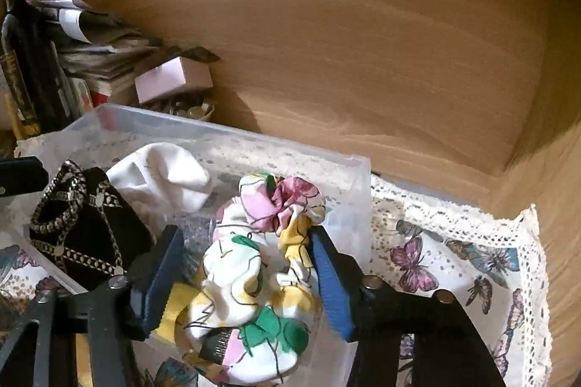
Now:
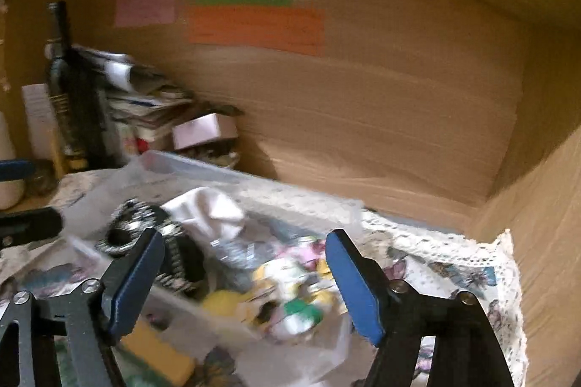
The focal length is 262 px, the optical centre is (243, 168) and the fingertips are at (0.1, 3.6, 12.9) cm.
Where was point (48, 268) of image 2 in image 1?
out of view
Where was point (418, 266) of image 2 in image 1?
[435, 245]
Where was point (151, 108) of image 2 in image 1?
[107, 56]
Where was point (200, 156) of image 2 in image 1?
[167, 109]
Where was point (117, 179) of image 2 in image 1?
[67, 142]
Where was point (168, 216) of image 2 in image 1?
[104, 181]
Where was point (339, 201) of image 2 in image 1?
[338, 162]
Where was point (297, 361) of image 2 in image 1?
[279, 379]
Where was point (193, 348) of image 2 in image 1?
[142, 358]
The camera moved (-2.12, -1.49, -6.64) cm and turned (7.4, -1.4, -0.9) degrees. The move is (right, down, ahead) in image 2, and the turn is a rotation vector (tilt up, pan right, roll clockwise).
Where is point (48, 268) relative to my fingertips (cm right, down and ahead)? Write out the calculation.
Same point in image 1: out of view, so can't triangulate
Estimated depth ≈ 21.9 cm
Right of the camera ≈ -22.1 cm
Down from the camera ≈ 11.4 cm
Offset = (right, down, depth) - fingertips = (-22.1, 11.4, 21.9) - (0.1, 3.6, 12.9) = (-22.2, 7.8, 9.0) cm
Between the fingers? no
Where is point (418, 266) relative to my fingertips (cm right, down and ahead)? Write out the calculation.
Same point in image 1: (435, 245)
Lens distortion: noticeable, but triangulation still works here
Without the rotation = (435, 245) rotated by (-7.4, 1.4, 0.9) degrees = (453, 289)
Disparity in x = 453 - 418 = 35 px
Pixels from centre = 453 - 243 = 210 px
Depth = (focal length · move right - pixels from centre · move ahead) / disparity = (262 · (-2.12) - 210 · (-6.64)) / 35 = (-555.44 - (-1394.4)) / 35 = 838.96 / 35 = 24.0 cm
Right of the camera ≈ 20.4 cm
Down from the camera ≈ 11.4 cm
Offset = (right, down, depth) - fingertips = (20.4, 11.4, 24.0) - (0.1, 3.6, 12.9) = (20.3, 7.8, 11.1) cm
Between the fingers? no
